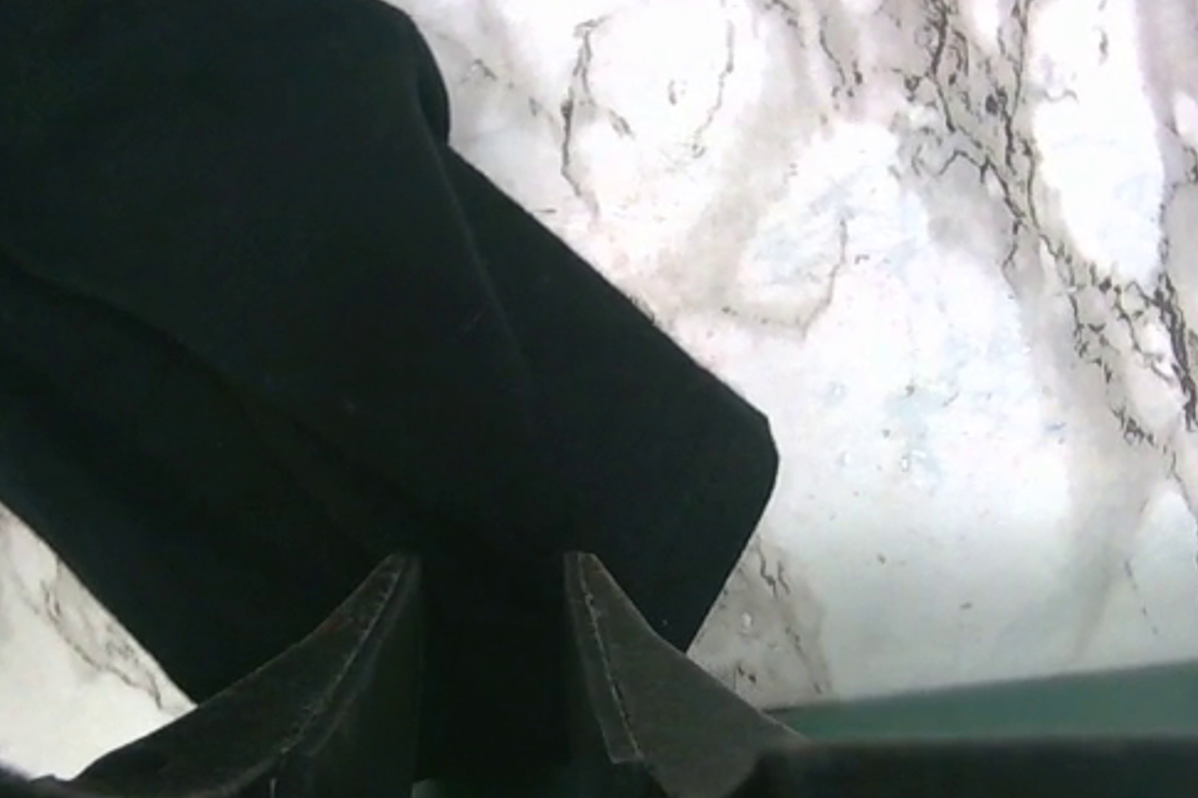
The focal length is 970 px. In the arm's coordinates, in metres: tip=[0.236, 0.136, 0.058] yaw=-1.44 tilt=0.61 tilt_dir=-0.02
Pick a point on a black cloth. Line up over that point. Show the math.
Black cloth: pixel (97, 176)
Going straight down, the gripper lands at: (481, 525)
Offset right in the picture ≈ -0.058 m
Offset up in the picture ≈ 0.059 m
Picture right, in the arm's axes = (cos(yaw), sin(yaw)) = (cos(-1.44), sin(-1.44)) = (0.130, -0.991)
Picture up, in the arm's axes = (-sin(yaw), cos(yaw)) = (0.991, 0.130)
Move = offset right × picture right + offset up × picture up = -0.058 × (0.130, -0.991) + 0.059 × (0.991, 0.130) = (0.051, 0.065) m
Goal = tip + move = (0.236, 0.136) + (0.051, 0.065) = (0.287, 0.201) m
Length of the move = √(0.051² + 0.065²) = 0.083 m
Lined up before the move (within 0.02 m)? 0.083 ≥ 0.02, so no
